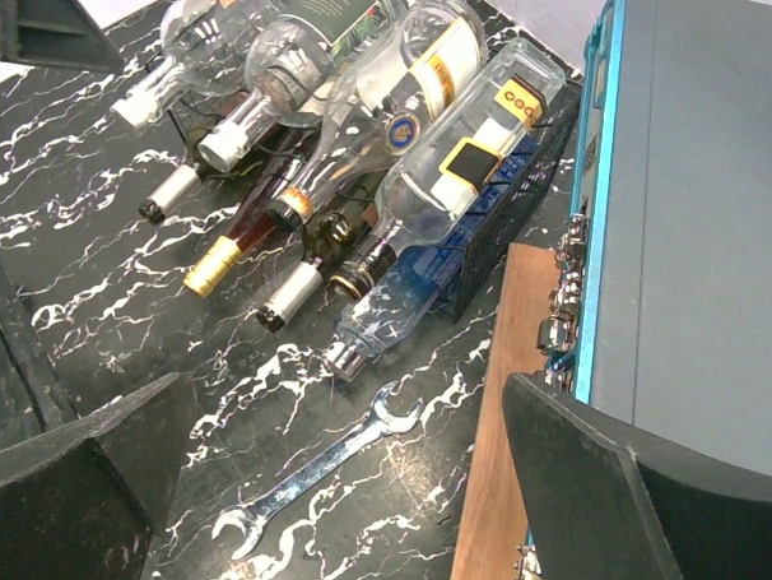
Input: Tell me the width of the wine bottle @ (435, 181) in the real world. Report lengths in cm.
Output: 6.5
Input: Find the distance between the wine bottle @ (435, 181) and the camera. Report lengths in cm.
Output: 42.2
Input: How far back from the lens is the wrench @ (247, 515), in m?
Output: 0.499
